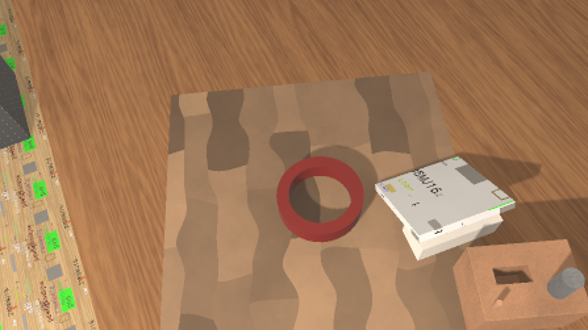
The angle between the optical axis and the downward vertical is 31 degrees.
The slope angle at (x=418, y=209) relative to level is 30 degrees.
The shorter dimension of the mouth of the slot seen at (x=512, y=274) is 1.8 cm.
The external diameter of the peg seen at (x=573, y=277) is 2.1 cm.
